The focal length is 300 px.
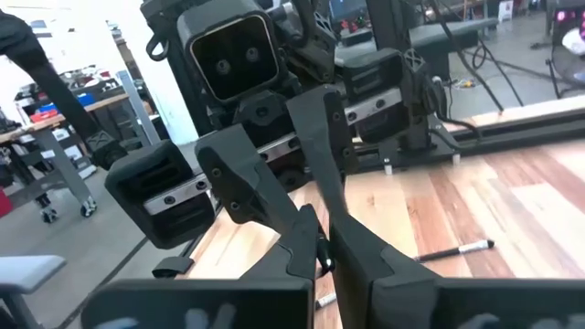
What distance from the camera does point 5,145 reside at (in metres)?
2.777

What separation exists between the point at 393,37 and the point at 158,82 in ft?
12.495

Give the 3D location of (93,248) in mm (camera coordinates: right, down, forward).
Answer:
(-1545, 634, 2274)

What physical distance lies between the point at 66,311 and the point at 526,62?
13.865ft

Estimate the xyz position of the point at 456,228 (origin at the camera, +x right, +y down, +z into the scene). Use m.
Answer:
(0.188, 0.072, 0.339)

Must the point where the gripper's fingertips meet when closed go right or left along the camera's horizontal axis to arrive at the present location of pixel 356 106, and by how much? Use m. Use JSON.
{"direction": "right", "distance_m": 0.028}

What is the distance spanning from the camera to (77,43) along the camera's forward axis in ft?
11.361

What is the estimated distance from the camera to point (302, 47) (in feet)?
0.565

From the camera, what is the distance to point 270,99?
0.169 metres

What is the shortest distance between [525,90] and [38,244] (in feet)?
14.442

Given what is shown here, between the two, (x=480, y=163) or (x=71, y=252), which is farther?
(x=71, y=252)

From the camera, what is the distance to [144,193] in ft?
0.577

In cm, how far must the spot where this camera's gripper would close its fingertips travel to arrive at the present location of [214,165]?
6.9

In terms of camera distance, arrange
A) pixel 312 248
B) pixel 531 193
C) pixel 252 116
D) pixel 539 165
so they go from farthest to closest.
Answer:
pixel 539 165, pixel 531 193, pixel 252 116, pixel 312 248

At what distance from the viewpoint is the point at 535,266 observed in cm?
27.1

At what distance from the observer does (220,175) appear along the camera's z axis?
153 millimetres

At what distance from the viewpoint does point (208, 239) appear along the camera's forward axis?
0.459 meters

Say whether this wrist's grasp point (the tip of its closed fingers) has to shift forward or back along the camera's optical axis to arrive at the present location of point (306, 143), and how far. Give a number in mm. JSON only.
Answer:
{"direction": "forward", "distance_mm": 45}

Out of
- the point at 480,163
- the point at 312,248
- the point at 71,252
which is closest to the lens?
the point at 312,248

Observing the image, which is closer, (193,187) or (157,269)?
(193,187)

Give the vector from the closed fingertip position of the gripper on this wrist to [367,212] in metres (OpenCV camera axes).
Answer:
(0.093, 0.046, 0.304)

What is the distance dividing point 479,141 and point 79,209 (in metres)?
3.731

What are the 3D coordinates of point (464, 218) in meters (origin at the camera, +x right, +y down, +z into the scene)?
(0.203, 0.062, 0.349)

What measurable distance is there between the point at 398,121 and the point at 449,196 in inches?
9.51

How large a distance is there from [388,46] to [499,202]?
0.252 m

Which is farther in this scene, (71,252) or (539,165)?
(71,252)

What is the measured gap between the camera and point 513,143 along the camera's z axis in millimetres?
455
